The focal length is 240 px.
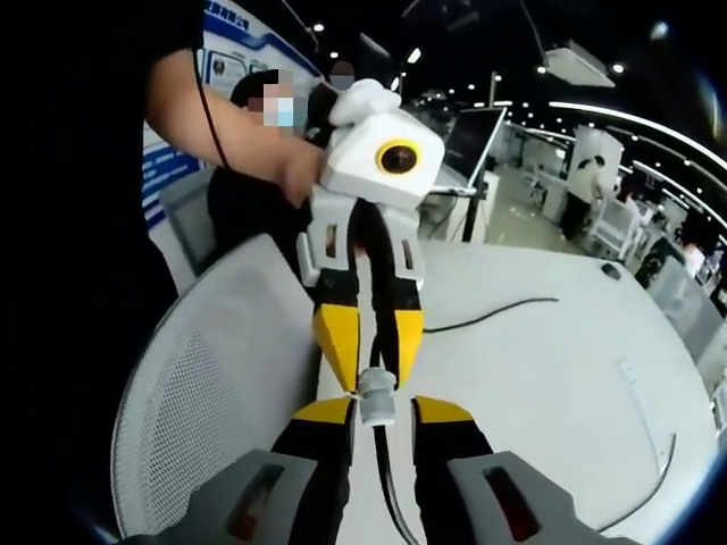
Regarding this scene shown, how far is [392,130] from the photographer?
112mm

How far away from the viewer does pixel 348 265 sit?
13.9 centimetres

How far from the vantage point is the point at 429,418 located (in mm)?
80

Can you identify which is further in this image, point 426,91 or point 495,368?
point 426,91

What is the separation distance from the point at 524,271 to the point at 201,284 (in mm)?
648

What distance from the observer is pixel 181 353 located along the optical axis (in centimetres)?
16.3

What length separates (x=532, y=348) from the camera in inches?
13.24

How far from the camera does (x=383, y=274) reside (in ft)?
0.52

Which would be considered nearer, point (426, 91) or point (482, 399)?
point (482, 399)

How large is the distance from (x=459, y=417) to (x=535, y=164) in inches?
215.01

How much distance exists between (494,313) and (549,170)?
202.75 inches

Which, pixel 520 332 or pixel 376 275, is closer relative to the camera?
pixel 376 275

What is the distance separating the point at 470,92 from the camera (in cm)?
313.3

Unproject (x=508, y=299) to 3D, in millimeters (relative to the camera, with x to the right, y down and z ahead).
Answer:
(274, 35, 438)

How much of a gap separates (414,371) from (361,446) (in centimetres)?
12.6

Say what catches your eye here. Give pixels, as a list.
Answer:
- cable (385,470)

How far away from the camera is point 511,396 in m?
0.27

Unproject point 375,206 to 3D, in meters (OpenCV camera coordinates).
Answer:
(0.001, -0.054, 0.166)
